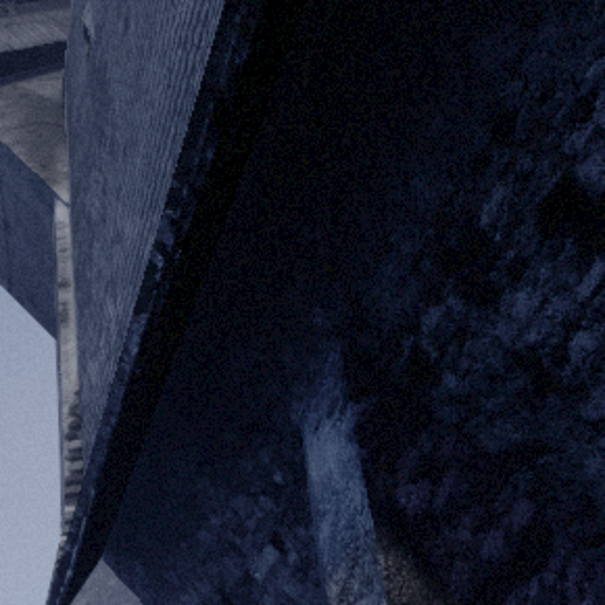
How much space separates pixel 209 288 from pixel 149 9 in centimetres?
221

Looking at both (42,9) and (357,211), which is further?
(42,9)

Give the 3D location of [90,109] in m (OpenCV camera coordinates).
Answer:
(-2.44, -2.25, 7.54)

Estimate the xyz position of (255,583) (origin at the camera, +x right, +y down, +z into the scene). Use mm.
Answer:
(-354, 2126, 5544)

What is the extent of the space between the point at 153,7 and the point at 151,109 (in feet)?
2.47

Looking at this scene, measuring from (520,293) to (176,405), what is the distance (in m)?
2.94

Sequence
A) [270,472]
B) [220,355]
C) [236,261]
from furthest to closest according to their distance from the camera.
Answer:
[270,472]
[220,355]
[236,261]

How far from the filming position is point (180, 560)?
6187 millimetres

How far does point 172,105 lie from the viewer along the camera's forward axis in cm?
404

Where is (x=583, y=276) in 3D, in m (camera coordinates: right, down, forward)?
(1.12, -0.12, 2.64)

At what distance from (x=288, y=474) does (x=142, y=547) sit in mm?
2657

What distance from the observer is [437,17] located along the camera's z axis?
8.04ft

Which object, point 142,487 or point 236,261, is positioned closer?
point 236,261

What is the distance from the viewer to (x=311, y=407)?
12.8 ft

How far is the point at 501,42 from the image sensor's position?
7.73 feet

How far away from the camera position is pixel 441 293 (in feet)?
10.2

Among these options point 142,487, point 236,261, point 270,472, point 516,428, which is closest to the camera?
point 516,428

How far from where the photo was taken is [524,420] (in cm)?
318

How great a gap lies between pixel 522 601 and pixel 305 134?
2295mm

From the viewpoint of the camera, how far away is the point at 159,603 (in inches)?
273

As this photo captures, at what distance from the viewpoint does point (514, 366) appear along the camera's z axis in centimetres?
306

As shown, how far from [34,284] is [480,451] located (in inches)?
364

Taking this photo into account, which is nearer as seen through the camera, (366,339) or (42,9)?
(366,339)
